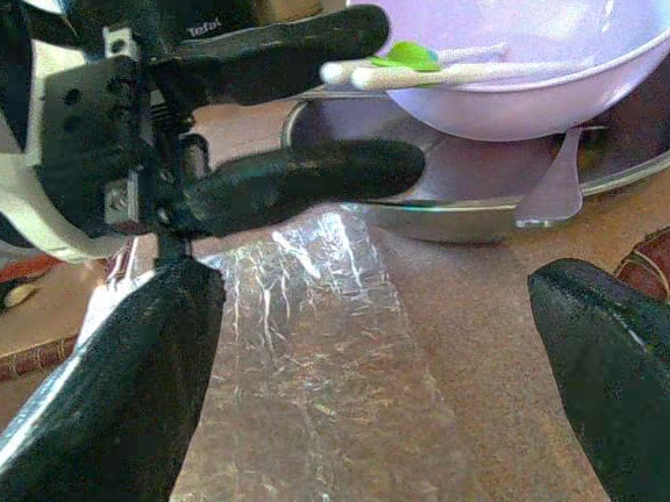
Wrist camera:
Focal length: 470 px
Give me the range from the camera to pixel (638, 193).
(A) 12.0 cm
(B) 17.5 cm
(B)
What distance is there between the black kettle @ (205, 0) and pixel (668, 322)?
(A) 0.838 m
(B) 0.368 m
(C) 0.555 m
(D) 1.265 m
(B)
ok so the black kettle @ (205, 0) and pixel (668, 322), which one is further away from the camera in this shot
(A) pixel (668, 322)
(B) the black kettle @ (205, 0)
(B)
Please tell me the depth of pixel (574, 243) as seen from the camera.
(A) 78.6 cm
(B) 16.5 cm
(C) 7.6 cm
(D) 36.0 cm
(B)
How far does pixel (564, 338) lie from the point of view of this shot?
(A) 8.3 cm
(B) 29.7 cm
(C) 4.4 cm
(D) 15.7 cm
(A)
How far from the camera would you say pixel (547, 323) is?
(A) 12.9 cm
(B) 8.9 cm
(B)
